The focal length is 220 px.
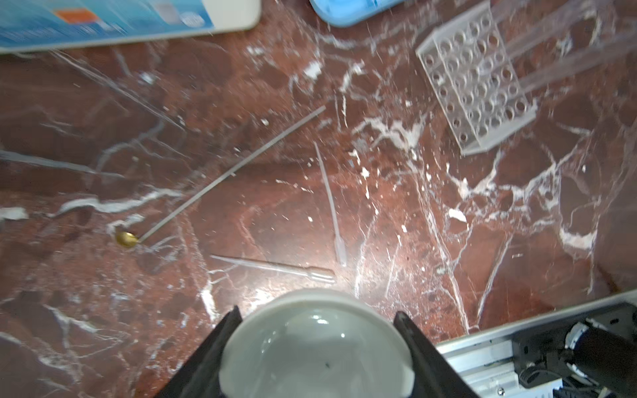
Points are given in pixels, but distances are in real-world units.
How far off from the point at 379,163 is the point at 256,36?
0.626 feet

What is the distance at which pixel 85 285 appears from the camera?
23.1 centimetres

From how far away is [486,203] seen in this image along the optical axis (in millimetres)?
292

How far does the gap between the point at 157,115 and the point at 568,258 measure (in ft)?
1.804

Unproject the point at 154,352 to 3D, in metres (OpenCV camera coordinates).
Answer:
(-0.177, 0.157, 0.243)

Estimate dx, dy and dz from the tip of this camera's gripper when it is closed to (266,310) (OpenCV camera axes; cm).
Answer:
(-1.5, -1.8, -2.4)

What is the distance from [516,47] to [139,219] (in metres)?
0.493

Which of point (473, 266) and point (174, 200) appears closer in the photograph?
point (174, 200)

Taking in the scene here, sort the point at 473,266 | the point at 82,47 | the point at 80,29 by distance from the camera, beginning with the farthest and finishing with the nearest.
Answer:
the point at 473,266
the point at 82,47
the point at 80,29

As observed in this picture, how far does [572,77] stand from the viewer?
30.3 centimetres

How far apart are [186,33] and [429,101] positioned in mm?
276

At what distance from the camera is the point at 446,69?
264mm

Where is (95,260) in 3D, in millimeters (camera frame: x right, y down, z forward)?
(-230, 60, 231)

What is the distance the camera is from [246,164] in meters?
0.248

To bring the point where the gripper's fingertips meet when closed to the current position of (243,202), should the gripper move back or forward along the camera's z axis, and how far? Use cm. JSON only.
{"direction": "forward", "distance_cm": 15.5}

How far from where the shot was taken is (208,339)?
77mm

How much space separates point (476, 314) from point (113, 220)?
44.7 cm

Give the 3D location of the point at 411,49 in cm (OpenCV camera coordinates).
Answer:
(11.3, -16.7, 26.9)

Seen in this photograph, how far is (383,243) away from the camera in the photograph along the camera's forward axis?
0.274 meters

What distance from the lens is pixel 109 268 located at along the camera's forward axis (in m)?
0.234

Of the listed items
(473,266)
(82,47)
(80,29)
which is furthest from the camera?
(473,266)

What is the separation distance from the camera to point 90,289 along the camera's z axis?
9.13 inches

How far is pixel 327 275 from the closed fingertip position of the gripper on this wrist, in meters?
0.176

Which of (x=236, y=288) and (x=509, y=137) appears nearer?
(x=236, y=288)

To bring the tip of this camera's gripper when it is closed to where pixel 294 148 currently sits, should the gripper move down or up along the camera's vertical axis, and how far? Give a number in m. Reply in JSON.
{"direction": "up", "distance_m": 0.104}

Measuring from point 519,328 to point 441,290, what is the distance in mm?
131

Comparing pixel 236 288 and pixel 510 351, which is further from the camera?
pixel 510 351
